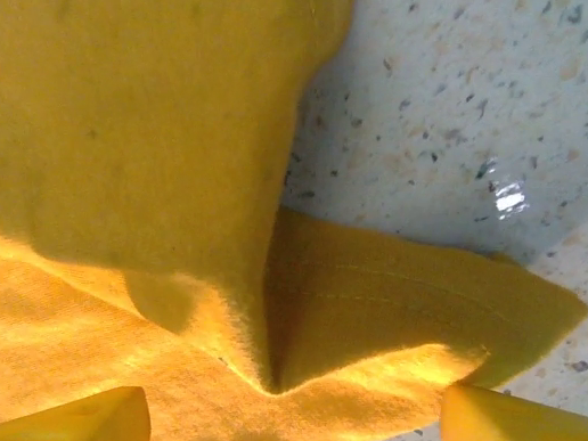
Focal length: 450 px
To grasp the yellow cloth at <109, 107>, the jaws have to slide left.
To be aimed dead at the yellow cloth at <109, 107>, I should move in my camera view up.
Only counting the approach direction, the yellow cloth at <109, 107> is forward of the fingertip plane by 0.9 centimetres.
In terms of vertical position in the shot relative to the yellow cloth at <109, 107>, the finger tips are further down.
